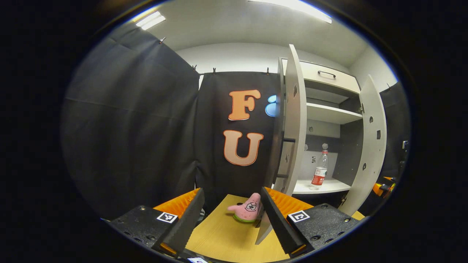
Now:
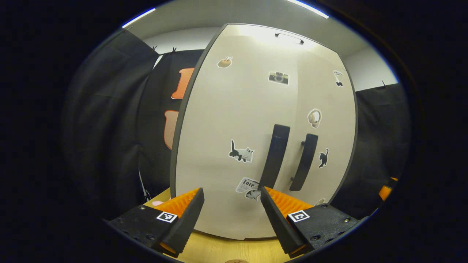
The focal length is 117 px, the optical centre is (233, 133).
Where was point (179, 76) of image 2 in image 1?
[231, 98]
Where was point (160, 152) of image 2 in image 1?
[218, 167]
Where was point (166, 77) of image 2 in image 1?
[215, 99]
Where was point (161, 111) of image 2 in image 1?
[217, 131]
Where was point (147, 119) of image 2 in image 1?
[205, 138]
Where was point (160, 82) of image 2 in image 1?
[211, 103]
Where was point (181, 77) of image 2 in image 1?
[233, 100]
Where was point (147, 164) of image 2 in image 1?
[203, 179]
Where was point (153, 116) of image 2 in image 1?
[209, 135]
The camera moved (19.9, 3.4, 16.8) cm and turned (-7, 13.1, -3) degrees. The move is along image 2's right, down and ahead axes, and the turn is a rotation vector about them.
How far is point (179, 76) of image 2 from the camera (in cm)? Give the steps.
Same point in image 1: (231, 98)
Lens distortion: too large to triangulate
Depth by eye ≈ 73.7 cm
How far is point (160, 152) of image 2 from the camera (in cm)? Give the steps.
Same point in image 1: (218, 167)
Lens distortion: too large to triangulate
Depth by eye ≈ 73.2 cm
